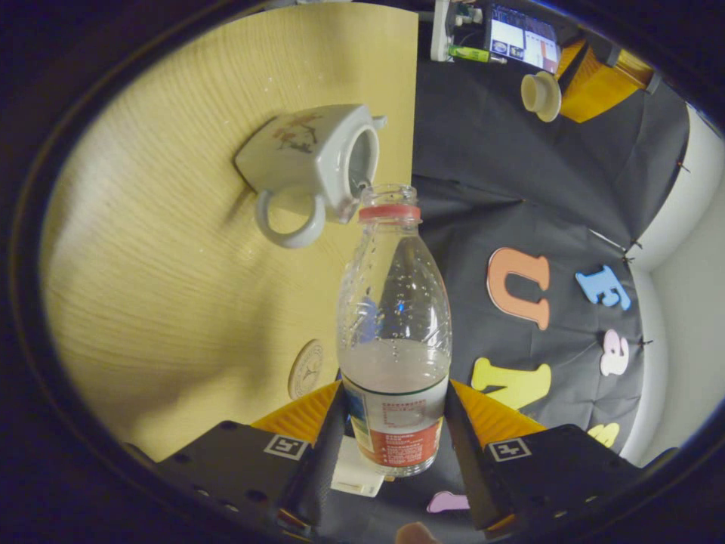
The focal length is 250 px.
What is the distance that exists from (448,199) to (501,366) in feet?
2.616

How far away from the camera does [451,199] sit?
969mm

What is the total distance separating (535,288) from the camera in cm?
77.3

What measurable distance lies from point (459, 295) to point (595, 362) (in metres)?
0.748

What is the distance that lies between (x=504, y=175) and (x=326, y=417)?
1146 mm

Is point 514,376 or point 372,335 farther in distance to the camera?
point 514,376

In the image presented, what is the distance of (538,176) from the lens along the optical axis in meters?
0.804

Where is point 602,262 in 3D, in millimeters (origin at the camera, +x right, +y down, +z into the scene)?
(1341, -78, 859)

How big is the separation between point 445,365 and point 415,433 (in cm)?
4.9

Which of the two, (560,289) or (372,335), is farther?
(560,289)

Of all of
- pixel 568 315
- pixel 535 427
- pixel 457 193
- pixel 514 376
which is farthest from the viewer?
pixel 457 193

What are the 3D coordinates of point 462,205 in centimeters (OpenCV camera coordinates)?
(42.9, -33.5, 95.9)

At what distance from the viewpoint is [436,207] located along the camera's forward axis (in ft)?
3.144

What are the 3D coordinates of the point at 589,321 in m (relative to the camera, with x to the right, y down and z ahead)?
(0.988, 0.248, 0.691)

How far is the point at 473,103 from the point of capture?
0.675 m

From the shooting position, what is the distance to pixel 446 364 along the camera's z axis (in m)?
0.105

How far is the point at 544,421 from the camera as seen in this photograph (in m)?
0.489

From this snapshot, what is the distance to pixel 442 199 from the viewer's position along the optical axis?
0.970 metres

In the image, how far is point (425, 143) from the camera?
852 mm

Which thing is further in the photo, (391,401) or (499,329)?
(499,329)

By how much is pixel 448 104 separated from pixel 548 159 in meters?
0.525

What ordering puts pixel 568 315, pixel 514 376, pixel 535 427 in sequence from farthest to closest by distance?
pixel 568 315 → pixel 514 376 → pixel 535 427

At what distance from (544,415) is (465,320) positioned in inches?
20.13
